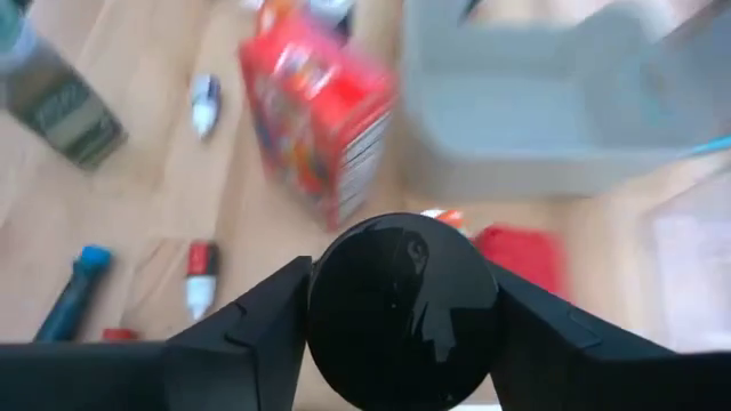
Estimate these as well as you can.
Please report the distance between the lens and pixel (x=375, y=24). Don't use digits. Thirty-five centimetres.
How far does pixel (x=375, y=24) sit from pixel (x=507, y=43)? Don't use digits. Twelve centimetres.
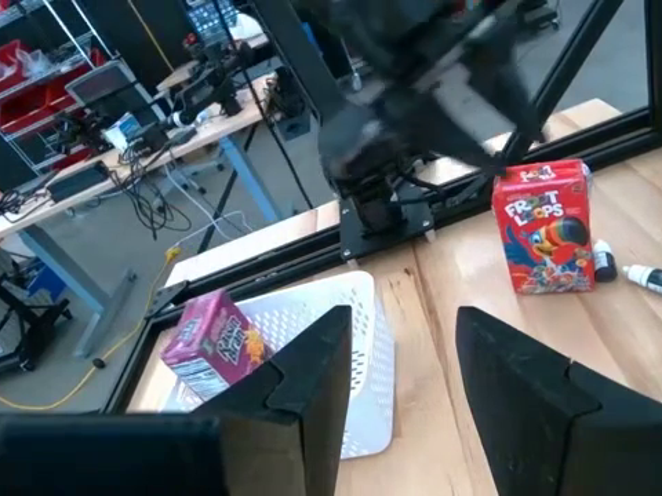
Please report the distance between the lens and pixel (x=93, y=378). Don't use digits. Two hundred thirty-two centimetres.
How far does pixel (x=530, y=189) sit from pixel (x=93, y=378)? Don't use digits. Two hundred forty-nine centimetres.
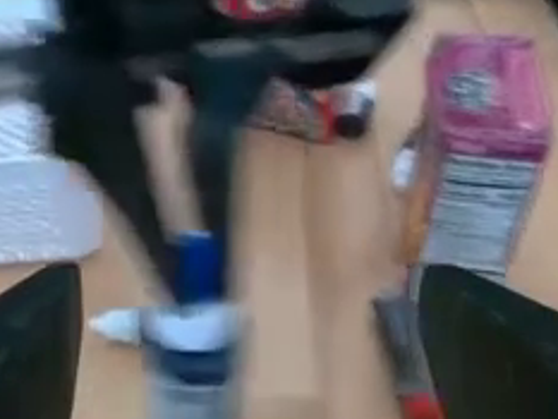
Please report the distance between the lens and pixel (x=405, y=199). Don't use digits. Forty-five centimetres.
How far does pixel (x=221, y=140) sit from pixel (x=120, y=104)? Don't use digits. Three centimetres.
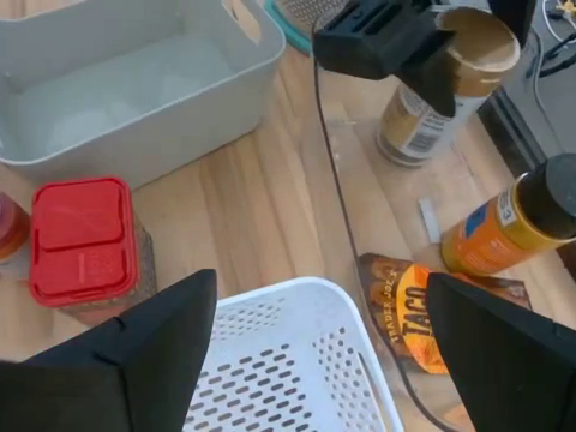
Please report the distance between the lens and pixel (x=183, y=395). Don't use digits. Eight centimetres.
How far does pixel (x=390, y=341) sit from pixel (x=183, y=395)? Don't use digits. Twenty-one centimetres.
